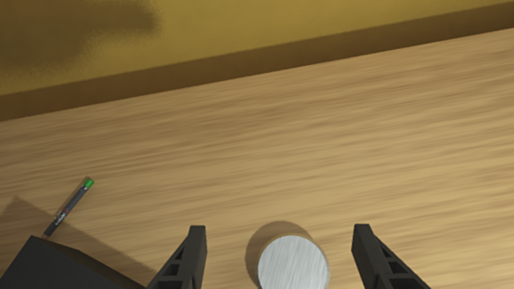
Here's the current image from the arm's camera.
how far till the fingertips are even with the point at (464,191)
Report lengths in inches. It's 10.5 in.
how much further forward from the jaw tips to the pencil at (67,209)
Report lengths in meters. Roughly 0.287 m.
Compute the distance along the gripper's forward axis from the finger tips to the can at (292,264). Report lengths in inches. Approximately 7.5 in.
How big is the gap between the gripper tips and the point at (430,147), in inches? That's about 15.9 in.
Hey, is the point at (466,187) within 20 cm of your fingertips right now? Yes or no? No
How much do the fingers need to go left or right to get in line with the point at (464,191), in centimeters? About 25.6 cm to the right, I think.
